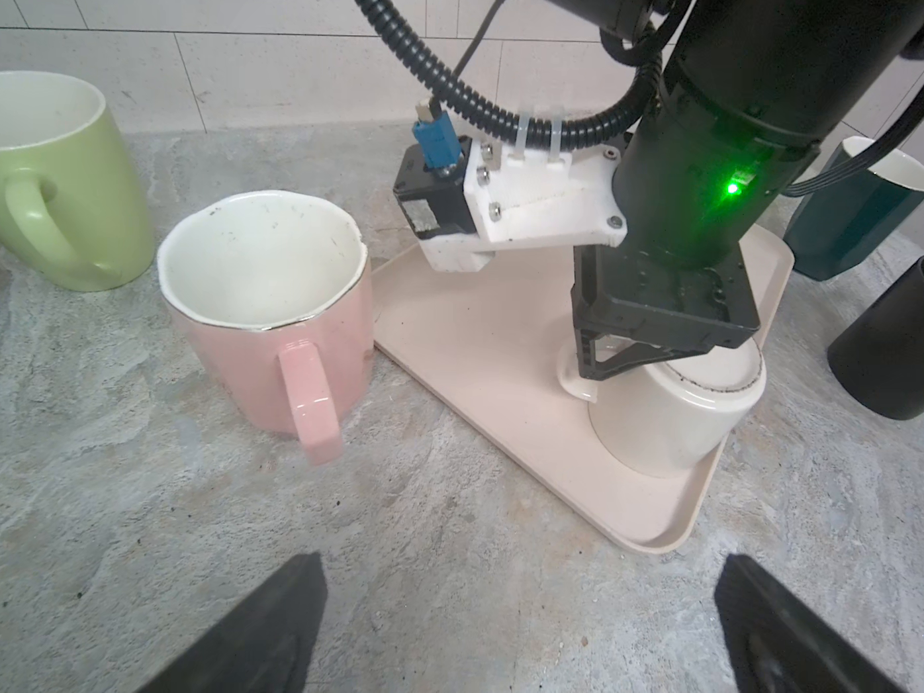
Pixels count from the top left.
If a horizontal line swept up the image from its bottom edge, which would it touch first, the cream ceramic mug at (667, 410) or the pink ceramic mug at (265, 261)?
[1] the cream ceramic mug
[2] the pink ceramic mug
[1] the cream ceramic mug
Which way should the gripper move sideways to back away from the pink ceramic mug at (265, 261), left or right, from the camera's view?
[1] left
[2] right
[2] right
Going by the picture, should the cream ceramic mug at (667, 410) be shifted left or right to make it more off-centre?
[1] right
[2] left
[1] right
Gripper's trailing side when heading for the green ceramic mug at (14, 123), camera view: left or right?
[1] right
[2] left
[1] right
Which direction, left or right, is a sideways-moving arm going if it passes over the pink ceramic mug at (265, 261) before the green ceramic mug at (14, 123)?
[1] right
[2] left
[2] left
